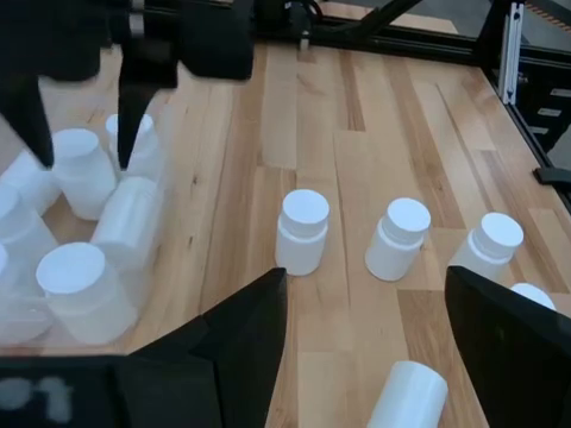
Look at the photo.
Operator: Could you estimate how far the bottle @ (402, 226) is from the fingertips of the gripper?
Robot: 19.1 centimeters
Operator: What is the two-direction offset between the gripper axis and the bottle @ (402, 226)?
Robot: 4.0 centimeters to the right, then 5.2 centimeters down
